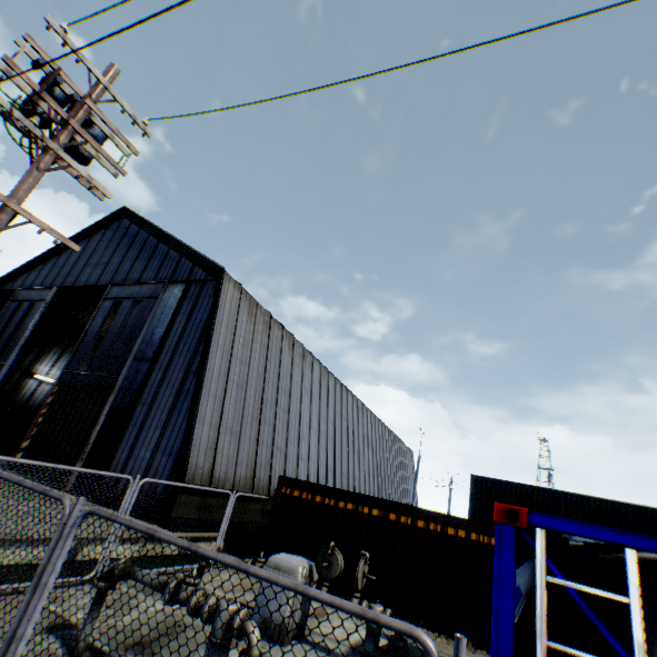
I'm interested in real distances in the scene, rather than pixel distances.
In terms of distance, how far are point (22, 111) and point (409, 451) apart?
54.6 metres

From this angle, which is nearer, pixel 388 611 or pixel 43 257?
pixel 388 611

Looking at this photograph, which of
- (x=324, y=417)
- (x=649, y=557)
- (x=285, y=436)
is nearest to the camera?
(x=649, y=557)

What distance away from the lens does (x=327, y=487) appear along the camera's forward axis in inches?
485

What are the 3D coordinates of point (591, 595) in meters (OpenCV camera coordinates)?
(1.78, 1.81, 2.30)

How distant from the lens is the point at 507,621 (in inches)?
88.6

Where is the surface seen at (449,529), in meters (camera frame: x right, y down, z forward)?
(3.62, 6.03, 10.33)

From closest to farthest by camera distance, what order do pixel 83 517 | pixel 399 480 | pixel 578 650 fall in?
pixel 578 650
pixel 83 517
pixel 399 480

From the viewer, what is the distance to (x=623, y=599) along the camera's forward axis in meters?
2.09

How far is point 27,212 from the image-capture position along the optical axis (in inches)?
251

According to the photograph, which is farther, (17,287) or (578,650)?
(17,287)

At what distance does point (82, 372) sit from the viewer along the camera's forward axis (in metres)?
18.2

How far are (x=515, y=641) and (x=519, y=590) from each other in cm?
86

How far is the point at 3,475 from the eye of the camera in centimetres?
435

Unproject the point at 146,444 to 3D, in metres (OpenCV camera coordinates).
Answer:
(-7.48, 4.80, 14.65)

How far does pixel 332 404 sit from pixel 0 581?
21.8 metres

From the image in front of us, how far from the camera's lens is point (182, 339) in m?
16.8

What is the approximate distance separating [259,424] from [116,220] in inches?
715

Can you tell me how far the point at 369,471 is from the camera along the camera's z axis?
3264cm

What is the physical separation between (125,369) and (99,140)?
12.1 metres

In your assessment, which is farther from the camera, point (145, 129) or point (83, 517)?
point (145, 129)

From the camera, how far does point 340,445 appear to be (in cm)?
2743

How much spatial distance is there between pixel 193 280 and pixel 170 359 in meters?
4.38
